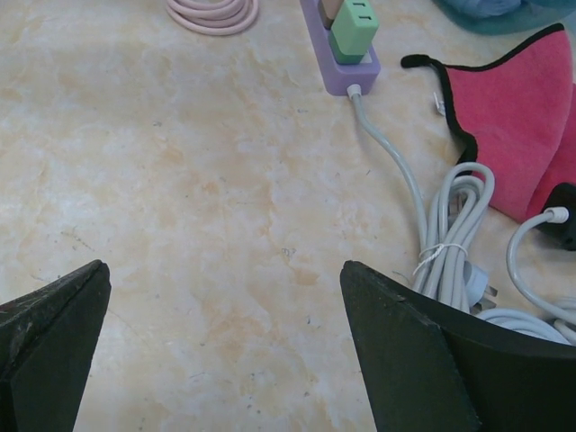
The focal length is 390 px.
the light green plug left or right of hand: Right
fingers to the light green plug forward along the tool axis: 28 centimetres
